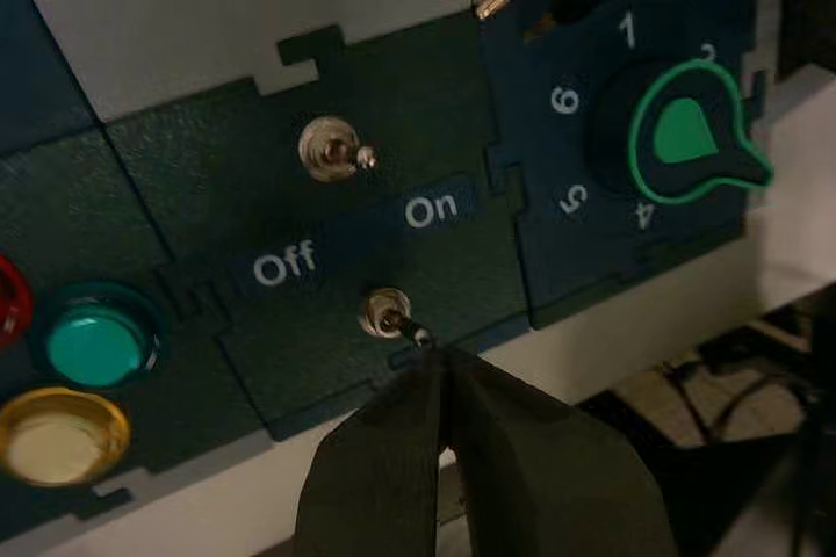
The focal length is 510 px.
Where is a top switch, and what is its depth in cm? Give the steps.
Position in the image: (329, 147)
Edge pixels: (321, 117), (346, 178)
Span in pixels = √((346 − 321)² + (178 − 117)²) = 66 px
Physical span ≈ 1.8 cm
Depth = focal length × physical span / span in pixels = 510 × 1.8 / 66 = 13.9 cm
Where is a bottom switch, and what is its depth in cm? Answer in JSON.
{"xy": [389, 316], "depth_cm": 15.9}
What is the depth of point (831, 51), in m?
0.16
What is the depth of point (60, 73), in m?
0.11
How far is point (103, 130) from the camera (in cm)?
11.9
